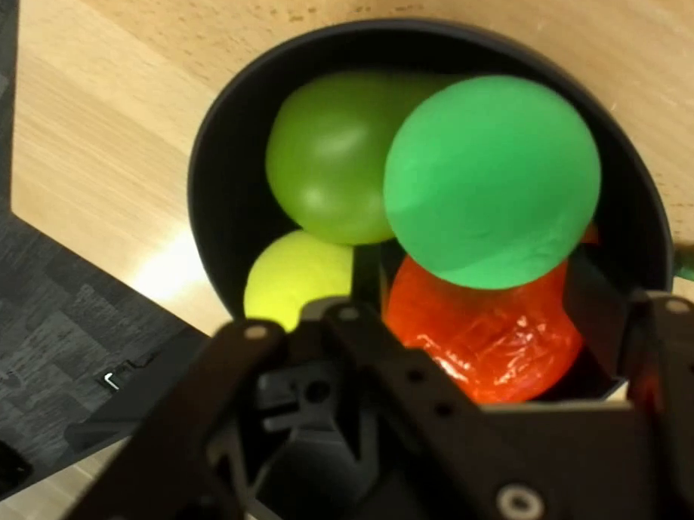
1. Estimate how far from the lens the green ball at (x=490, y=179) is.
about 139mm
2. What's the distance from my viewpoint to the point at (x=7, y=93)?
about 1537mm
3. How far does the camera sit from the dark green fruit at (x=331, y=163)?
about 174mm
